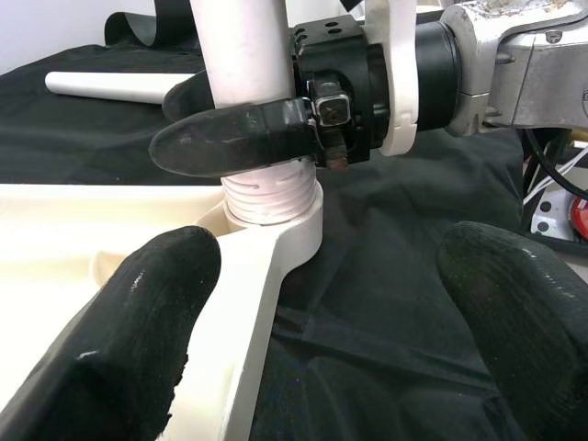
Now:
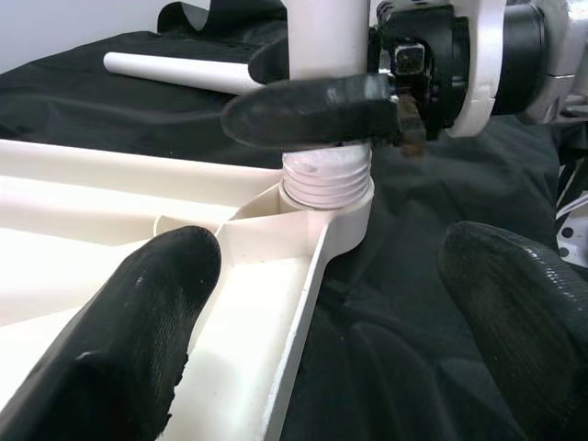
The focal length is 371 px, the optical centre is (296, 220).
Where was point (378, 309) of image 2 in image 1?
[341, 331]
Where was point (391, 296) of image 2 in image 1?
[354, 315]
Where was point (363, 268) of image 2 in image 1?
[324, 287]
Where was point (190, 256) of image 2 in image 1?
on the gripper
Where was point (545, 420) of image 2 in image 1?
on the gripper
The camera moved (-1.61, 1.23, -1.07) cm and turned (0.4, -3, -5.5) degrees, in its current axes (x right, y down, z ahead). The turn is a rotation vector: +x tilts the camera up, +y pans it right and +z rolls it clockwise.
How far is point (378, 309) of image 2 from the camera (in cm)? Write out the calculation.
In image 1: (341, 331)
Lens distortion: small
With the camera's turn undone = (341, 331) rotated by (-0.4, 3, 5.5) degrees = (350, 339)
Disparity in y = 339 − 309 = 30 px
Pixels from centre = 339 − 220 = 119 px
Depth = (focal length × move down − pixels from centre × move ahead) ÷ disparity = (371 × 1.23 − 119 × (-1.07)) ÷ 30 = (456.33 − (-127.33)) ÷ 30 = 583.66 ÷ 30 = 19.5 cm
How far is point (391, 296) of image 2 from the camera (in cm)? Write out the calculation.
In image 1: (354, 315)
Lens distortion: small
With the camera's turn undone = (354, 315) rotated by (-0.4, 3, 5.5) degrees = (365, 325)
Disparity in y = 325 − 296 = 29 px
Pixels from centre = 325 − 220 = 105 px
Depth = (focal length × move down − pixels from centre × move ahead) ÷ disparity = (371 × 1.23 − 105 × (-1.07)) ÷ 29 = (456.33 − (-112.35)) ÷ 29 = 568.68 ÷ 29 = 19.6 cm
